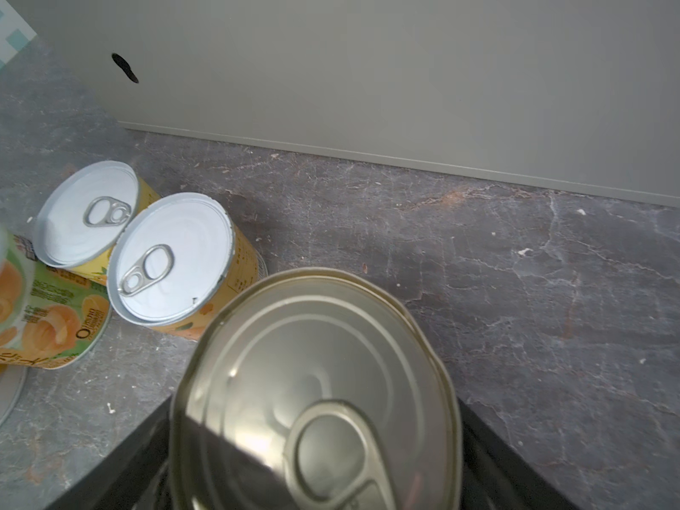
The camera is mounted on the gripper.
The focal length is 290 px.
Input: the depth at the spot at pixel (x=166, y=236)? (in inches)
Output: That's 6.2 inches.
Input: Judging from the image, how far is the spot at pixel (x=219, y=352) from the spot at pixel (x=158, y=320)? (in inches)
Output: Estimated: 3.4 inches.
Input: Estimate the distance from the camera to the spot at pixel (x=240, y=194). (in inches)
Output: Somewhere near 9.4 inches.
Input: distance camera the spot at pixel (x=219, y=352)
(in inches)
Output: 3.1 inches or so.
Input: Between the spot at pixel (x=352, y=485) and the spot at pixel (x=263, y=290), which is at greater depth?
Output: The spot at pixel (x=263, y=290), by depth.
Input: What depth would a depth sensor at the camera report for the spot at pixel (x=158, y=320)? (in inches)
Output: Around 5.5 inches.
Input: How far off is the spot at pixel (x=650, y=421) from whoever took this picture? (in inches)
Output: 6.2 inches.
